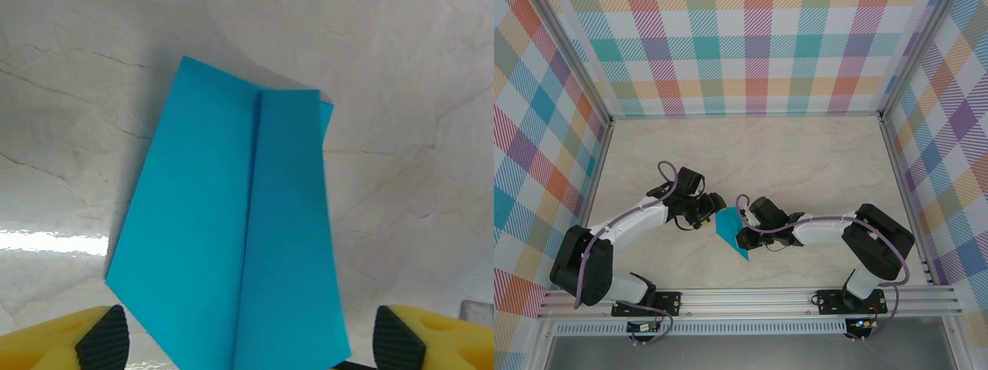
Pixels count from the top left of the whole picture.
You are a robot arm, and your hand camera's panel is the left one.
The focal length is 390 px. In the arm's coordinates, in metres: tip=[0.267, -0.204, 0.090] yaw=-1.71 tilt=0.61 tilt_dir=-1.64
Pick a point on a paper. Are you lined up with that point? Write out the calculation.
Paper: pixel (233, 236)
Going straight down, the gripper lands at: (137, 209)
Gap right in the image ~ 0.039 m
Gap up in the image ~ -0.023 m
Image right, in the arm's axes = (cos(yaw), sin(yaw)) = (cos(-1.71), sin(-1.71)) = (-0.139, -0.990)
Image up, in the arm's axes = (-sin(yaw), cos(yaw)) = (0.990, -0.139)
Move = gap right * image right + gap up * image up = 0.039 * (-0.139, -0.990) + (-0.023) * (0.990, -0.139) = (-0.028, -0.035) m
Goal = tip + move = (0.267, -0.204) + (-0.028, -0.035) = (0.239, -0.239) m
Length of the move = sqrt((-0.028)**2 + (-0.035)**2) = 0.045 m
Lined up (within 0.02 m)? 0.045 >= 0.02, so no
